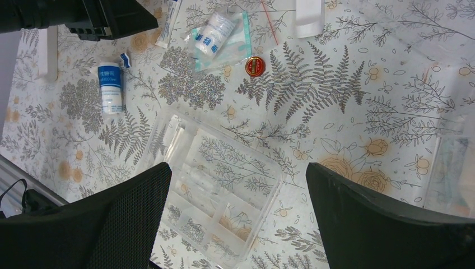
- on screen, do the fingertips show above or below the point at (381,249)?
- Above.
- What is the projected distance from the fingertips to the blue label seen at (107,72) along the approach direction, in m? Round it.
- Approximately 0.25 m.
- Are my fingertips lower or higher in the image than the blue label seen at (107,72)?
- Lower.
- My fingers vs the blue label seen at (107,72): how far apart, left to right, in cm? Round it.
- 21 cm to the left.
